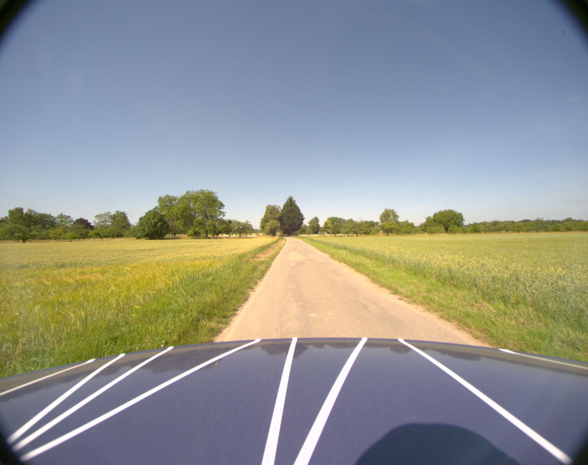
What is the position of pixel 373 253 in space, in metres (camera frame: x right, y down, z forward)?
(4.41, 1.05, 11.62)

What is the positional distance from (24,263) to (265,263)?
49.5 ft

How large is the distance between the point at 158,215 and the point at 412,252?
5930 centimetres

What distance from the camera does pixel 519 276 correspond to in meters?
5.45

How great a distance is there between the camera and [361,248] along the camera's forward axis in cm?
1373

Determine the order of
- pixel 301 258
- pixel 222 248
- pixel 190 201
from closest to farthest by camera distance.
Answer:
pixel 301 258 < pixel 222 248 < pixel 190 201

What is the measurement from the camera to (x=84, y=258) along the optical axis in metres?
15.1

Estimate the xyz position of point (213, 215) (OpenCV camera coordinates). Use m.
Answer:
(-24.21, -5.69, 61.41)

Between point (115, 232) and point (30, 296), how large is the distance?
8088 cm

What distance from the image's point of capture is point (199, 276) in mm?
6913

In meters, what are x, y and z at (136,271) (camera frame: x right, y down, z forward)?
(-7.30, 1.67, 9.50)

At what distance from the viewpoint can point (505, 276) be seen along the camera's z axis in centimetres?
525

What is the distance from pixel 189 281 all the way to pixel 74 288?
12.6 ft

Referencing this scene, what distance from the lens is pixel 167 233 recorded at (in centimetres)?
5422

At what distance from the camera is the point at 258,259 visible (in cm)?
1247

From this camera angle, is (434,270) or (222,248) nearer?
(434,270)

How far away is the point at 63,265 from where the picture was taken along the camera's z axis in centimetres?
1225

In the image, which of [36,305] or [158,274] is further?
[158,274]

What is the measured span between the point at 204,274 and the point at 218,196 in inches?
2423

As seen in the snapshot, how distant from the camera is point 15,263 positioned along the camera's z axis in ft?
42.6

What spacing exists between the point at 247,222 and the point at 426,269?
195ft

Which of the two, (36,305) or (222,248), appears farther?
(222,248)

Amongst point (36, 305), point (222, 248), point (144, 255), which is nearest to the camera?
point (36, 305)
